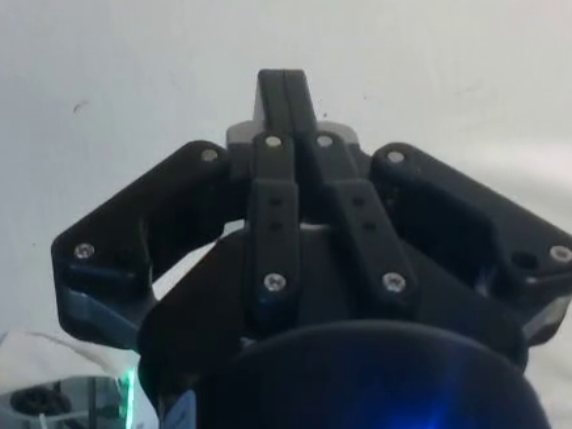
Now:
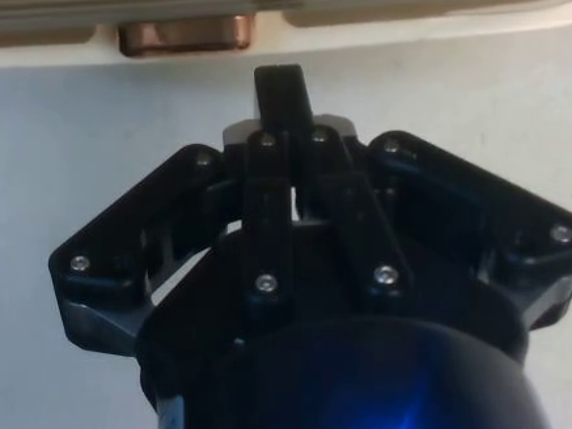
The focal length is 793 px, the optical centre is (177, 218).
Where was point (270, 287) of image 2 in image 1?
moved
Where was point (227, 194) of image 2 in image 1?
moved
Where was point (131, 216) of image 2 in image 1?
moved
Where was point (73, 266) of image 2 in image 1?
moved
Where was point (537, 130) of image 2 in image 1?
out of view
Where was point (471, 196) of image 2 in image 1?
moved
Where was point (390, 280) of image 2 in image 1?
moved
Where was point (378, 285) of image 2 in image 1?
moved
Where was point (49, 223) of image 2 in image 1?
out of view
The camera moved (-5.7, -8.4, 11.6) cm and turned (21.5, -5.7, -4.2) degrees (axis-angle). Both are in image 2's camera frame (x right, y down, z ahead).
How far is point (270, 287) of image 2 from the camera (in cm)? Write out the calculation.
In image 1: it moved, so can't triangulate
Depth by eye ≈ 13.9 cm
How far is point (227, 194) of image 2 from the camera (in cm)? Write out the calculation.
In image 1: it moved, so can't triangulate
Depth by eye ≈ 18.7 cm
